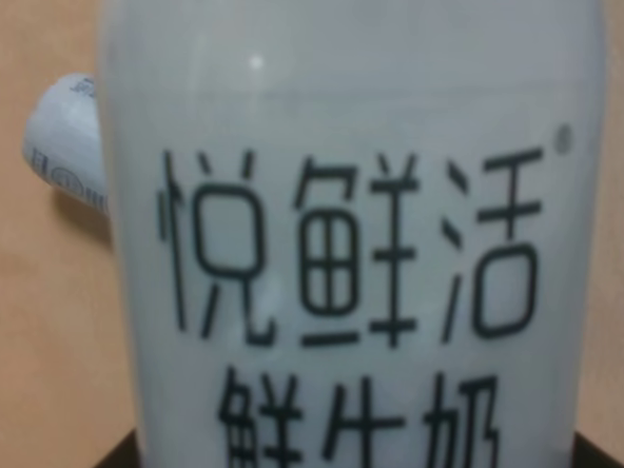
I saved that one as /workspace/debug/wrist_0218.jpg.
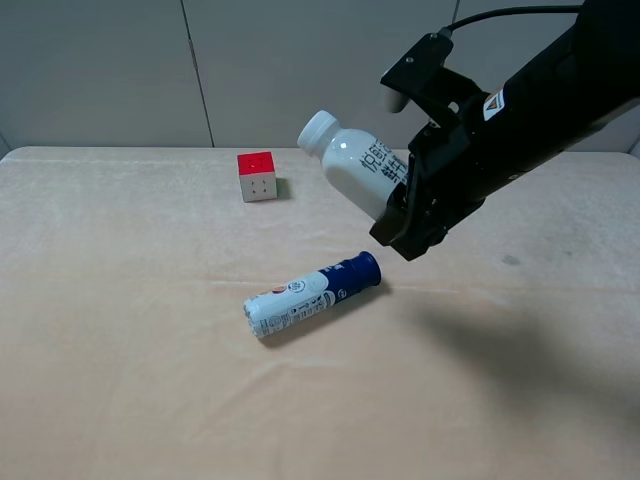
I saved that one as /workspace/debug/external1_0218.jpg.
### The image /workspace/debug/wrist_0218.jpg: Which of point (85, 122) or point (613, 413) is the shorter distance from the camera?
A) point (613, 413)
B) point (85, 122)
B

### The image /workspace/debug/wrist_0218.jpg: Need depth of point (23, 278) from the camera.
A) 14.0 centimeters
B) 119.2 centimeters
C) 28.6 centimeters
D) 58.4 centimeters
C

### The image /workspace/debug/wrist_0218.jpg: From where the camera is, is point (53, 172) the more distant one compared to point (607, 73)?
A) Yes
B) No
B

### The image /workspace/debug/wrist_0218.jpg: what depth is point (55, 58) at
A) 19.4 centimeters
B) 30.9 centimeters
B

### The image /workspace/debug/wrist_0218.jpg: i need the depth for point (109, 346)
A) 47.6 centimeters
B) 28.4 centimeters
B

